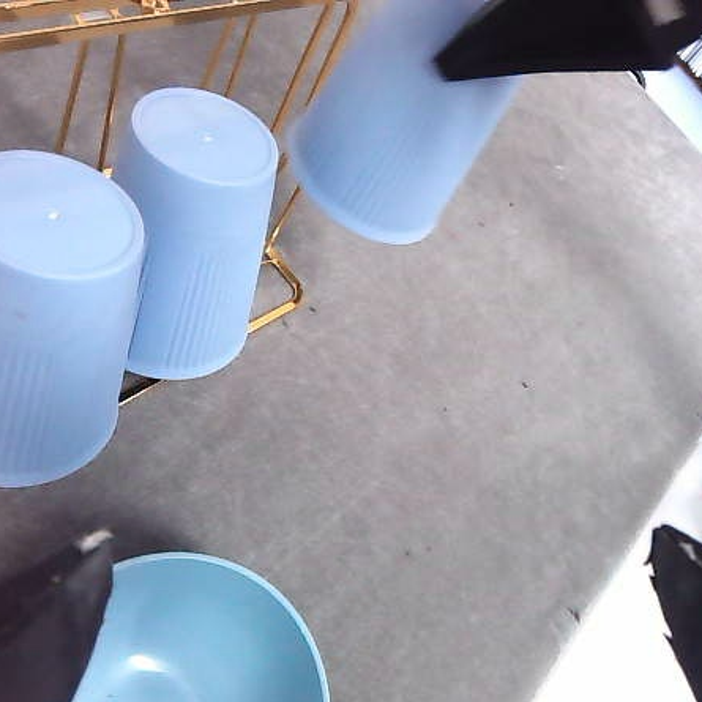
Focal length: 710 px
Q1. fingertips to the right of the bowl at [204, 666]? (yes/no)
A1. yes

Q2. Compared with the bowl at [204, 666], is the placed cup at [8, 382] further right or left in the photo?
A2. left

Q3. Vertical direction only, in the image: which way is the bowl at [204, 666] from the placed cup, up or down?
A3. down

